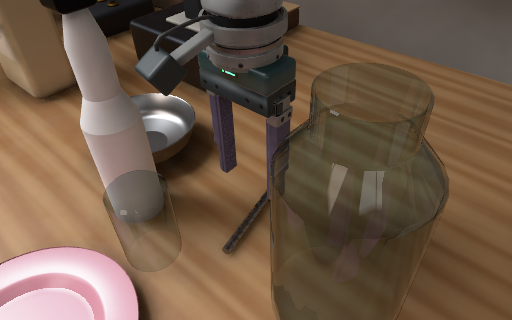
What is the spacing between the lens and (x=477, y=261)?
40.0cm

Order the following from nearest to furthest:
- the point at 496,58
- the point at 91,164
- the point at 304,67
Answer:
the point at 91,164, the point at 304,67, the point at 496,58

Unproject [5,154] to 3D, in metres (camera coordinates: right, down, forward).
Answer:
(-0.366, -0.008, 0.561)

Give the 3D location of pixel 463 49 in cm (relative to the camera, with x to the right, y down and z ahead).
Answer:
(81.3, -43.3, 150.5)

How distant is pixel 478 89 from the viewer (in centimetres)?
65.6

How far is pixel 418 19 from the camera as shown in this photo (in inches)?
61.43

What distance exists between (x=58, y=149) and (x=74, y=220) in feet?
0.512

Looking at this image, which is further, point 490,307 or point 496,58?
point 496,58

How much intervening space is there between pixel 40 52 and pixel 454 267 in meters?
0.673

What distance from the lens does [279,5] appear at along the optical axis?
11.12 inches

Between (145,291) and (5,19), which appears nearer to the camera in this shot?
(145,291)

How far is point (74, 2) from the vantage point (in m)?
0.305

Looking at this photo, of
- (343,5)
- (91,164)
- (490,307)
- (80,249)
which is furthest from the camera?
(343,5)

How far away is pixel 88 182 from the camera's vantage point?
20.07 inches

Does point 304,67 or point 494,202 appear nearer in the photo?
point 494,202

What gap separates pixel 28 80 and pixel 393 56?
0.666 metres

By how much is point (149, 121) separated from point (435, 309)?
1.481 feet

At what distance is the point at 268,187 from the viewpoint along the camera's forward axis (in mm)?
387

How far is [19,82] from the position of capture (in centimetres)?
68.0

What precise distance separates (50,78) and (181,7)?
28.1 centimetres

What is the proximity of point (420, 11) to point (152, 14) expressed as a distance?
121.5cm

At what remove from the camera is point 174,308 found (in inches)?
14.61

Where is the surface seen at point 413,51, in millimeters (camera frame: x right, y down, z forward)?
(673, -464, 1642)
